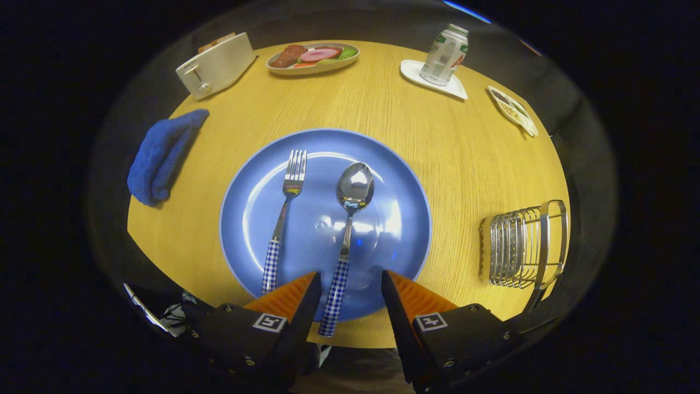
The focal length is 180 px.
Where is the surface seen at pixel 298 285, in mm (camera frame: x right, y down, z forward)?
(-41, 69, 116)

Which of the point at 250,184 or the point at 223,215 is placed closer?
the point at 223,215

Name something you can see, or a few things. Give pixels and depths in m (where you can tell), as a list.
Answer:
- fork [283,216]: 0.165 m
- blue cloth [161,156]
- white coaster [456,88]: 0.246 m
- small dish [513,110]
- spoon [349,224]: 0.175 m
- white toaster [216,65]

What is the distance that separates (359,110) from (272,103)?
14.4 cm

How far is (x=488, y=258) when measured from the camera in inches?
6.31

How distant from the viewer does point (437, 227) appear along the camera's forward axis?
0.185 m

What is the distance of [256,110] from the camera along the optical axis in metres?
0.220

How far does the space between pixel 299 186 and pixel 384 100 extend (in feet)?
0.640

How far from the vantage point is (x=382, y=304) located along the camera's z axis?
13.4 cm

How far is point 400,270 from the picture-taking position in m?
0.157

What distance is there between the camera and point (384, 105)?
8.84 inches

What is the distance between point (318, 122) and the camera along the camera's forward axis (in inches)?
8.41

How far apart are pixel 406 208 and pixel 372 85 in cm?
24.3

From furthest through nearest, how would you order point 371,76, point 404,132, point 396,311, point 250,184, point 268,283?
point 371,76
point 404,132
point 250,184
point 268,283
point 396,311

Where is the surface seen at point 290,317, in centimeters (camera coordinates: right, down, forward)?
(-3.5, 7.1, 7.5)

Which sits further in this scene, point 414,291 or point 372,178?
point 372,178

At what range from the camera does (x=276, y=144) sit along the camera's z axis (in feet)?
0.527

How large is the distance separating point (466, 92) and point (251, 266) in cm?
50.0
